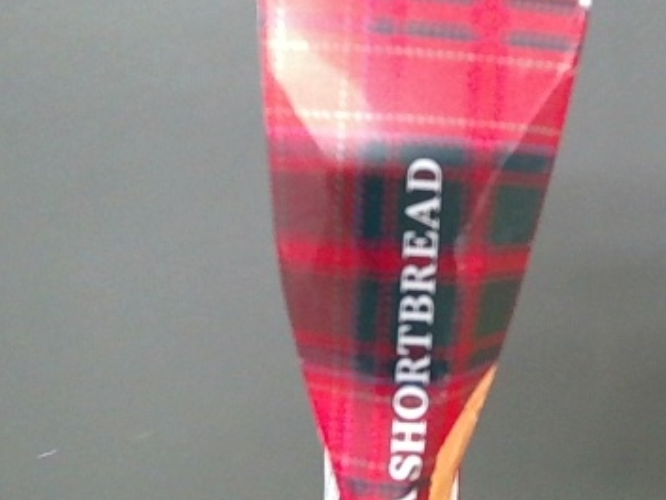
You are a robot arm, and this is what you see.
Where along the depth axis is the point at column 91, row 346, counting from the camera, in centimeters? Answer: Depth: 62.4 centimeters.
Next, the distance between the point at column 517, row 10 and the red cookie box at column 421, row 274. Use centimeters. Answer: roughly 3.3 centimeters
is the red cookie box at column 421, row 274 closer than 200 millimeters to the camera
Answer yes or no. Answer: yes
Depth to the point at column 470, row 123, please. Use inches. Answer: About 3.4 inches.
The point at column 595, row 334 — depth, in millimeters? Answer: Depth: 576 millimeters.
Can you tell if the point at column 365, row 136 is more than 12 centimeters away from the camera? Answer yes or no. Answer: no
